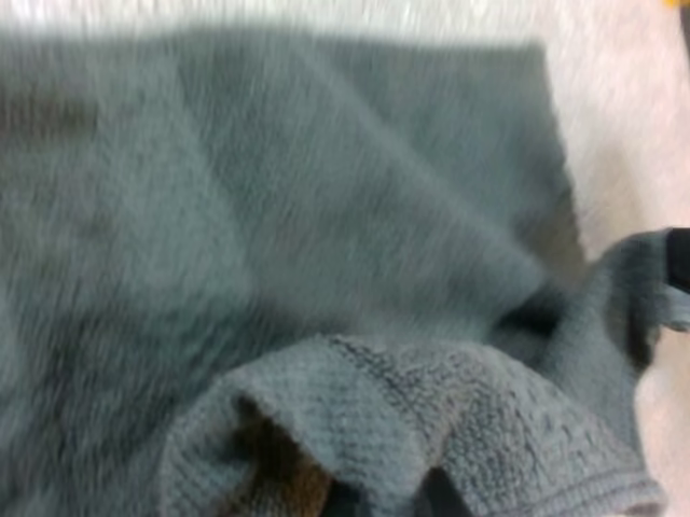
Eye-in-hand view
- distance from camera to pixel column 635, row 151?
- 0.389 m.
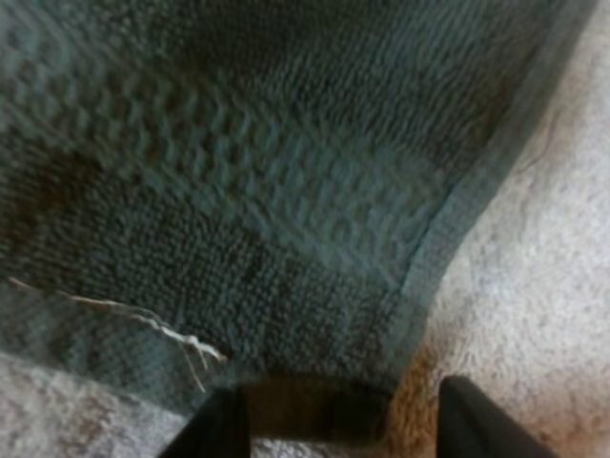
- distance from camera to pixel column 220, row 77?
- 0.101 m.
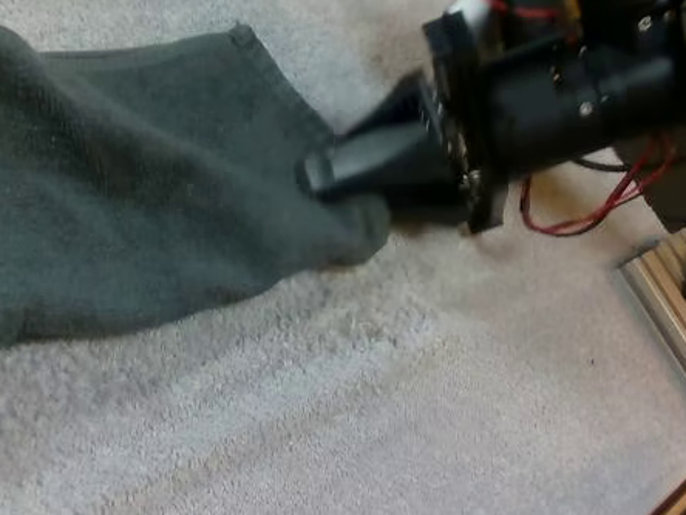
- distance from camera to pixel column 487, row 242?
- 0.541 m.
